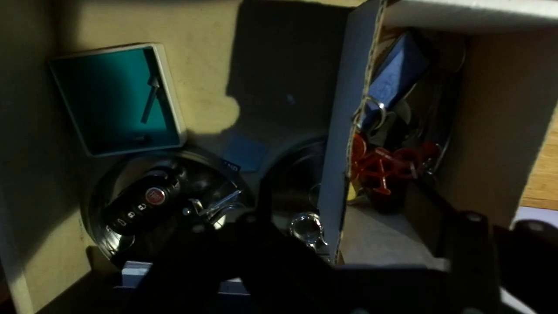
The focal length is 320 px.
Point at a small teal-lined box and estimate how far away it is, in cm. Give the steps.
Pixel: (118, 100)
Opposite edges: (107, 48), (128, 153)
Apparent span = sqrt((128 - 107)^2 + (153 - 48)^2) = 107 px
Physical span: about 7.2 cm
Depth = focal length * physical span / apparent span = 320 * 7.2 / 107 = 21.5 cm
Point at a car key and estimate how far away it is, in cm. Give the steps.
Pixel: (148, 201)
Opposite edges: (112, 229), (184, 170)
Apparent span = sqrt((184 - 112)^2 + (229 - 170)^2) = 93 px
Physical span: about 7.6 cm
Depth = focal length * physical span / apparent span = 320 * 7.6 / 93 = 26.2 cm
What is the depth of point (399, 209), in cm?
23.1
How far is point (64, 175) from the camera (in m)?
0.238
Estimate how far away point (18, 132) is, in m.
0.191
